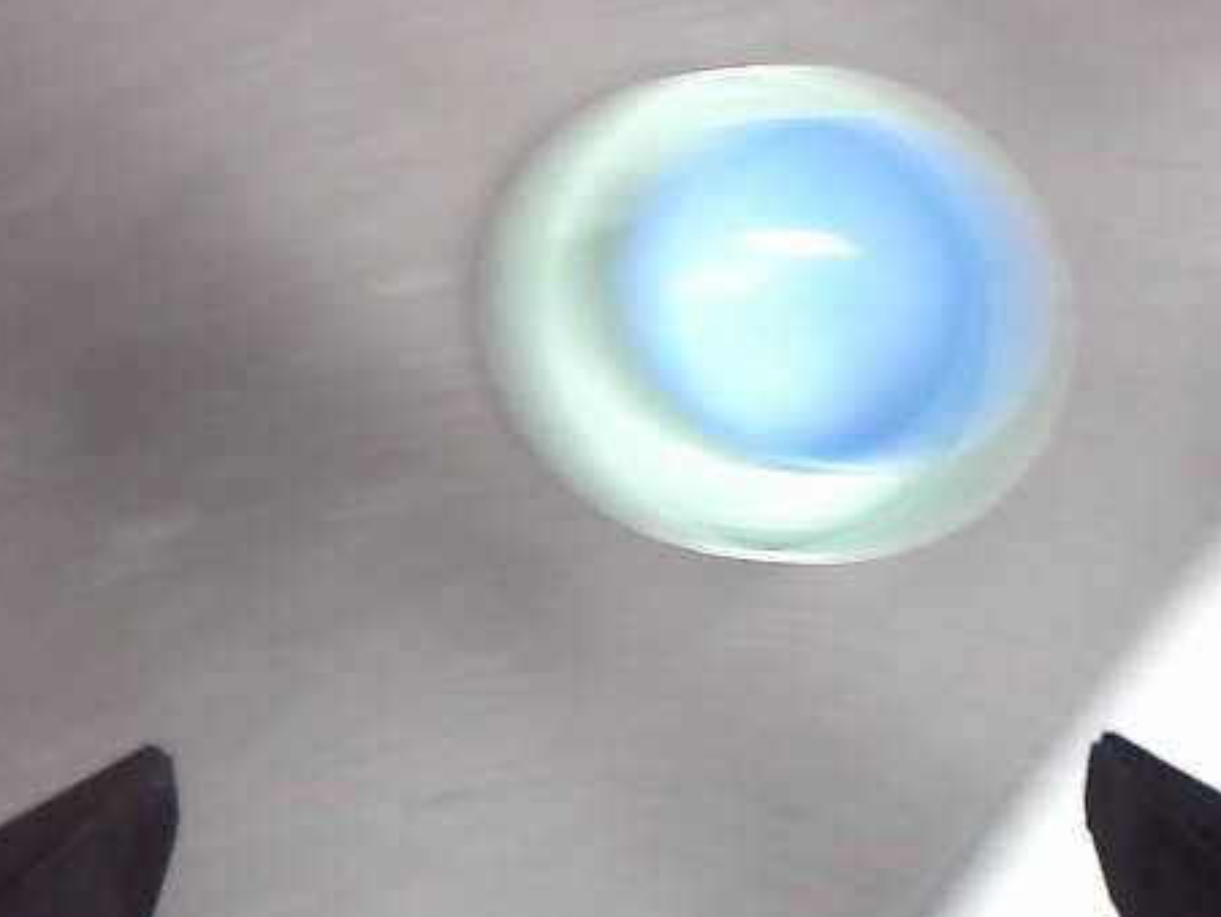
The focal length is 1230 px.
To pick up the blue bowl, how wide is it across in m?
Roughly 0.140 m
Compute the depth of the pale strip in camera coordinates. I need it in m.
Roughly 0.464 m
